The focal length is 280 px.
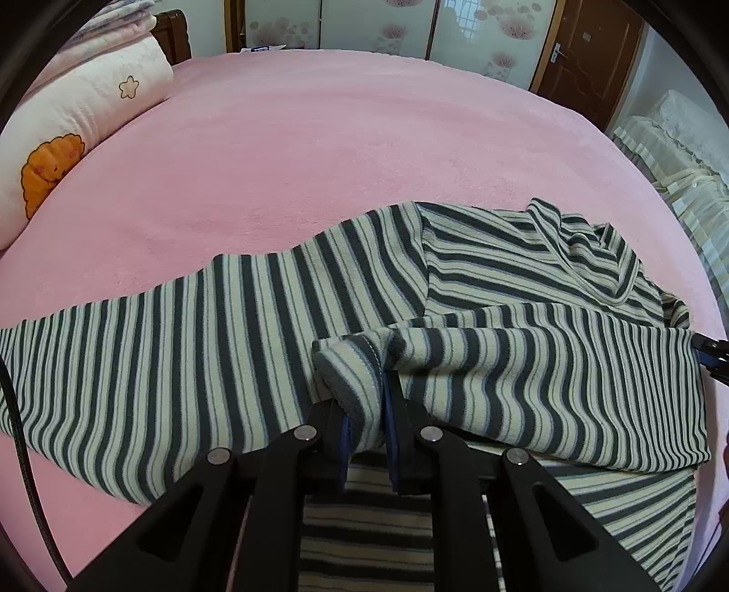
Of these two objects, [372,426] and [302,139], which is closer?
[372,426]

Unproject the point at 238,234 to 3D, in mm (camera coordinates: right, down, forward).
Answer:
(-90, -54, 184)

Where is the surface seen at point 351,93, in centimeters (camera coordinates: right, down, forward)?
(-1.9, -38.0, 38.8)

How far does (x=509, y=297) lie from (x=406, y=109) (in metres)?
0.359

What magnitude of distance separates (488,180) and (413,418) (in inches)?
10.34

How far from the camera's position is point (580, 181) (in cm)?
30.6

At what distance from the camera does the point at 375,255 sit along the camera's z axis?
168 mm

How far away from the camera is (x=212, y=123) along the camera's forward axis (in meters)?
0.304

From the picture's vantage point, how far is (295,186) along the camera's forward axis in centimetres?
21.7

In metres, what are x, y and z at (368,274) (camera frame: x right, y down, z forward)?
(0.004, -0.019, 0.162)

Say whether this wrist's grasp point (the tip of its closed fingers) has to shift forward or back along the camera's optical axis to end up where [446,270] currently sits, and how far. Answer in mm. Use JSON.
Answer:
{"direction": "forward", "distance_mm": 40}

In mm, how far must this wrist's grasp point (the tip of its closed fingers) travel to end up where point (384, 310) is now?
41

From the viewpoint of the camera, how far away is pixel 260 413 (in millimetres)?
122

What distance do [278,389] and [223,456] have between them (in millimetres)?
64

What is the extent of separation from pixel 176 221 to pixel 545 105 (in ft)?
3.856

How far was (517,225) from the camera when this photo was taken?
0.200 metres

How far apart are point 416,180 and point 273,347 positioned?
19.1 centimetres

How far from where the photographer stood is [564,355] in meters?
0.135

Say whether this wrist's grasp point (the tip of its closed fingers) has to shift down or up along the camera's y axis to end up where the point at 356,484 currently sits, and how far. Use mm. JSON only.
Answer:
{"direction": "down", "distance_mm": 42}

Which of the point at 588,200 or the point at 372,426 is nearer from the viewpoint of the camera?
the point at 372,426

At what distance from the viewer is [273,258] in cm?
17.2

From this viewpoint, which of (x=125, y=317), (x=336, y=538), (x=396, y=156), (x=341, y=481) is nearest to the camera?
(x=341, y=481)

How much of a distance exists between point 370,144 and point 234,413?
280mm

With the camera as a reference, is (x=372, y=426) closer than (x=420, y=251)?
Yes

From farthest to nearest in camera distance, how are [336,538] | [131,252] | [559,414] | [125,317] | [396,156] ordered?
[396,156] → [131,252] → [125,317] → [559,414] → [336,538]

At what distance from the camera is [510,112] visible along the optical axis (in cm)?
46.1

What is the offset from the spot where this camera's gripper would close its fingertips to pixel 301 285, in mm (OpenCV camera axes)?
(-35, -48, 31)
